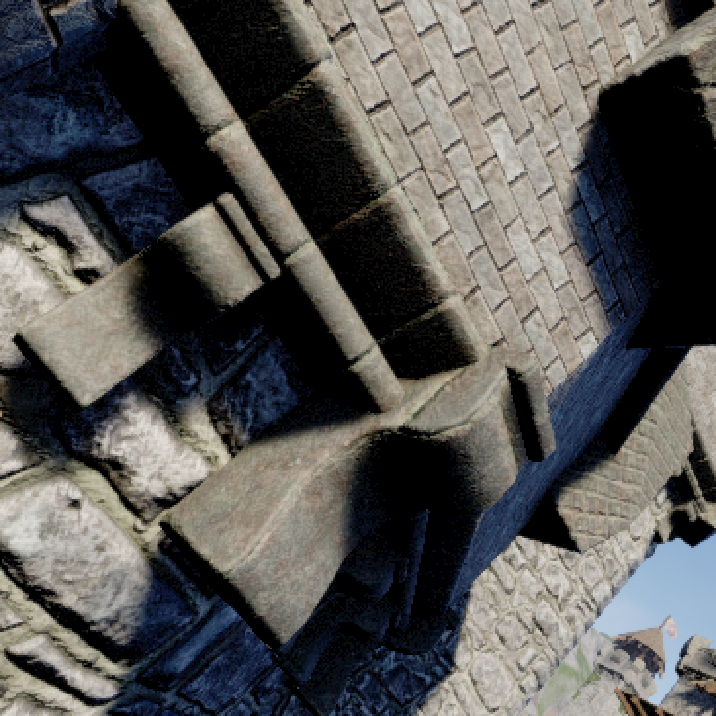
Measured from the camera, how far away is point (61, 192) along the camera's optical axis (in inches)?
92.0

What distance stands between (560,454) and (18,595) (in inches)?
140

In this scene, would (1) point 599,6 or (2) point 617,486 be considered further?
(2) point 617,486

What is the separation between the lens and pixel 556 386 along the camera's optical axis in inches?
115

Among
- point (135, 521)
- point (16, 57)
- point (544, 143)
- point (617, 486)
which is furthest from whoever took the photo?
point (617, 486)

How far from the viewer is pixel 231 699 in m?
3.75

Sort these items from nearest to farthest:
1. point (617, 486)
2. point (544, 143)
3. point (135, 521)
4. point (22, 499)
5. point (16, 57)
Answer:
point (16, 57) → point (22, 499) → point (135, 521) → point (544, 143) → point (617, 486)

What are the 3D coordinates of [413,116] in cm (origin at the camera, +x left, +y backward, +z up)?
(-21, -253, 88)

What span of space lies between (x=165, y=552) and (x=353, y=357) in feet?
3.61

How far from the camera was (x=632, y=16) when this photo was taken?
3.15m

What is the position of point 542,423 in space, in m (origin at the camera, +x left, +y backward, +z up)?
(-0.75, -2.52, -0.28)

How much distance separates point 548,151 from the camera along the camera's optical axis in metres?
2.88

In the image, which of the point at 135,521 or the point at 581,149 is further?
the point at 581,149

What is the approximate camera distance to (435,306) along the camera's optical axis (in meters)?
2.46

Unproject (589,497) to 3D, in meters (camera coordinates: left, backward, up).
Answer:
(-2.07, -5.46, -1.28)

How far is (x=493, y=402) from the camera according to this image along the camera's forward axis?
235cm

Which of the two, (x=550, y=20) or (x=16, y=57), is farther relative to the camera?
(x=550, y=20)

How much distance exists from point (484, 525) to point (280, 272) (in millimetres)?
2299

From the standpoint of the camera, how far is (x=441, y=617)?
5.05 metres

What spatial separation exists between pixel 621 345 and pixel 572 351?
0.73 metres

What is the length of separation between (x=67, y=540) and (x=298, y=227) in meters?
1.42

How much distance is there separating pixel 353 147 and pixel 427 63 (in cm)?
53

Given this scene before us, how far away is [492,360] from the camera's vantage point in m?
2.48
